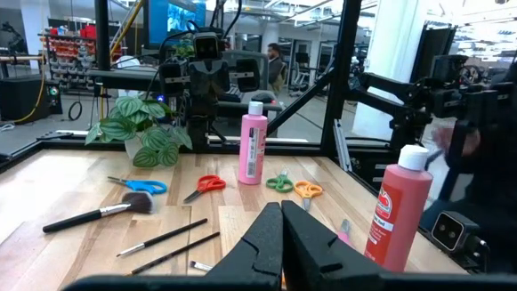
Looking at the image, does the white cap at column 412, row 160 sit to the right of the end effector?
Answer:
yes
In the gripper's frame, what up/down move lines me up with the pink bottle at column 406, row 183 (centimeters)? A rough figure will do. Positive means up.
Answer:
-7
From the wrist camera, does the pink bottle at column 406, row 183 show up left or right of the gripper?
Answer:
right
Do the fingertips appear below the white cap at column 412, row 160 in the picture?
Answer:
yes
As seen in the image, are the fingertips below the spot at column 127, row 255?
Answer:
no
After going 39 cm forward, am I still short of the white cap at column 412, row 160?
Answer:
no
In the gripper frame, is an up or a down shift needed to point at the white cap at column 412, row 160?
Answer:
down
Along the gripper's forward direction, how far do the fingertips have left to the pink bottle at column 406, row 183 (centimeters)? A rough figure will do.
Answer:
19
